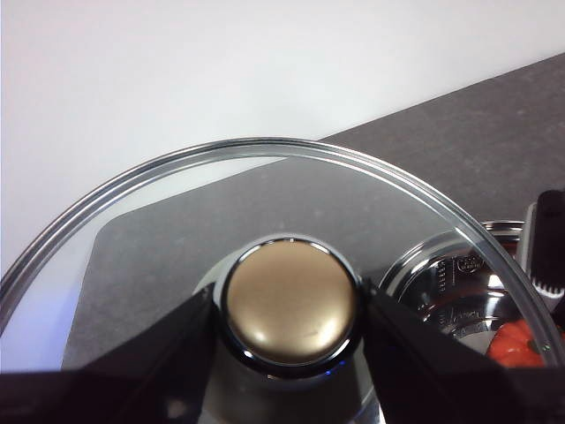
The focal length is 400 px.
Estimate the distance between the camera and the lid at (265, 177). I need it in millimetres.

About 806 mm.

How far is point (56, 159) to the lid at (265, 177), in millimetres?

I get 392 mm.

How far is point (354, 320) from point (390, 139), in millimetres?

717 mm or so.

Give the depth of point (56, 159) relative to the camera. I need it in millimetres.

Close to 755 mm.

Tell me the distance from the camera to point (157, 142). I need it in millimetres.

Roughly 772 mm.

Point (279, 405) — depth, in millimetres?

About 116 mm from the camera.

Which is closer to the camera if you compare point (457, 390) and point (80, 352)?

Point (457, 390), it seems.

